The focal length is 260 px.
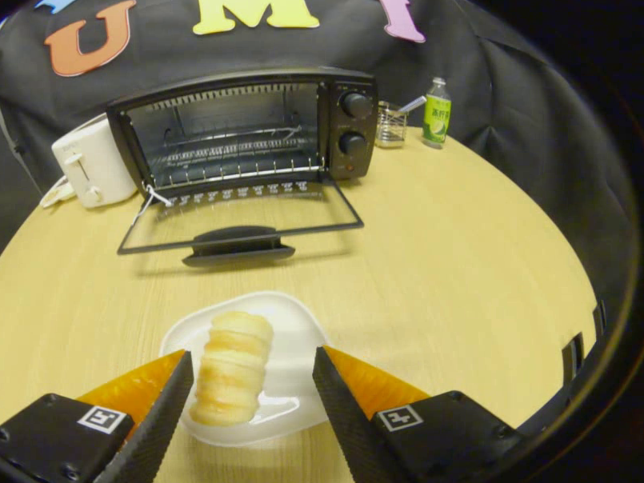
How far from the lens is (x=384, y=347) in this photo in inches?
7.72

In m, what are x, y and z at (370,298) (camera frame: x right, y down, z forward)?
(0.048, 0.060, 0.236)

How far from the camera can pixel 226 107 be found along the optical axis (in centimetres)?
42.8

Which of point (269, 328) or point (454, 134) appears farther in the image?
point (454, 134)

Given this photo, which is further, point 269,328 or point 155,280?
point 155,280

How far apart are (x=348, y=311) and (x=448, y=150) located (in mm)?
550

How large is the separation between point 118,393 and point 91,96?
837 mm

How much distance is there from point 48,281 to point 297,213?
0.365m

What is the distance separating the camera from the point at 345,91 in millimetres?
262

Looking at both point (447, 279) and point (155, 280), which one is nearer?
point (155, 280)

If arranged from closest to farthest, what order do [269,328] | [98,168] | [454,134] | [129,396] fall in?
[129,396] < [269,328] < [98,168] < [454,134]

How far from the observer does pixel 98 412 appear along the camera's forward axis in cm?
4.1

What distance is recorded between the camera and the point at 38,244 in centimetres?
23.7

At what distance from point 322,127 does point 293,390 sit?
0.327 m

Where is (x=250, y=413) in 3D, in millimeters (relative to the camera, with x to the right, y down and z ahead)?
(-41, 142, 139)

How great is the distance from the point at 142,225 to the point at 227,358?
25.6 cm

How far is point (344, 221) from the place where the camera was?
1.040 ft

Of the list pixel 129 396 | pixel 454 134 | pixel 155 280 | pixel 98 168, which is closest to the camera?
pixel 129 396

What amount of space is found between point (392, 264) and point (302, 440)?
0.696 feet

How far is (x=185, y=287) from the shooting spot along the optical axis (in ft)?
0.733

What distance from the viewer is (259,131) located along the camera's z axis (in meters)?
0.412

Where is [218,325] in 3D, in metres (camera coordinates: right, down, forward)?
(-0.078, 0.075, 0.179)

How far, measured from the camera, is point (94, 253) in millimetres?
240
